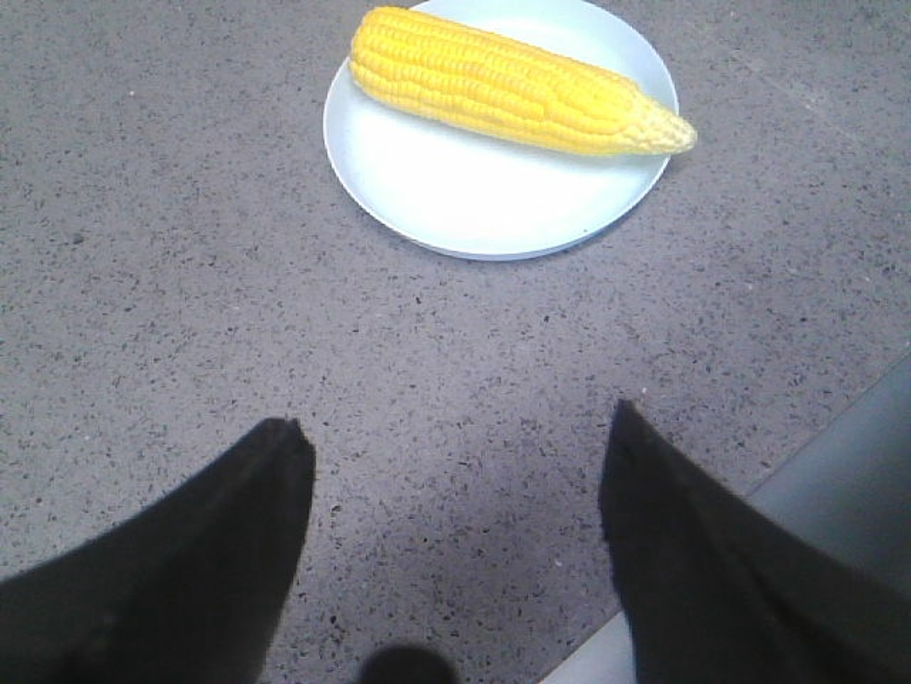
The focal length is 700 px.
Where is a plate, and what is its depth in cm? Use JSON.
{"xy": [473, 195], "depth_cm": 35.8}
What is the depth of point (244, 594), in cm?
9.4
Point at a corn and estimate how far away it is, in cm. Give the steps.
Location: (481, 81)
Opposite edges: (351, 44), (693, 142)
Size in the image = √((693 − 351)² + (142 − 44)²) = 356 px
Real size ≈ 18.0 cm
Depth = focal length × real size / size in the image = 700 × 18.0 / 356 = 35.4 cm
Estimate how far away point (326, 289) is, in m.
0.340
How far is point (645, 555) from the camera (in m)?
0.101
